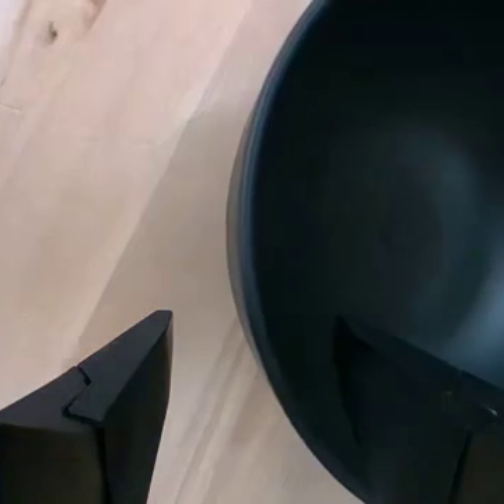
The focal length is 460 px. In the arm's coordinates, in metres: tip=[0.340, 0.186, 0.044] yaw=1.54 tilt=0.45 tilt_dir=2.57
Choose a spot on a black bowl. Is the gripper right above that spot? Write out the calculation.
Black bowl: pixel (448, 202)
Spot straight below the gripper: (211, 314)
Error right in the picture ≈ 0.076 m
Error up in the picture ≈ 0.038 m
Picture right, in the arm's axes = (cos(yaw), sin(yaw)) = (cos(1.54), sin(1.54)) = (0.031, 1.000)
Picture up, in the arm's axes = (-sin(yaw), cos(yaw)) = (-1.000, 0.031)
Move = error right · picture right + error up · picture up = 0.076 · (0.031, 1.000) + 0.038 · (-1.000, 0.031) = (-0.036, 0.077) m
Target = tip + move = (0.340, 0.186) + (-0.036, 0.077) = (0.304, 0.263) m
Length of the move = √((-0.036)² + 0.077²) = 0.085 m
Lined up (within 0.02 m)? 0.085 ≥ 0.02, so no
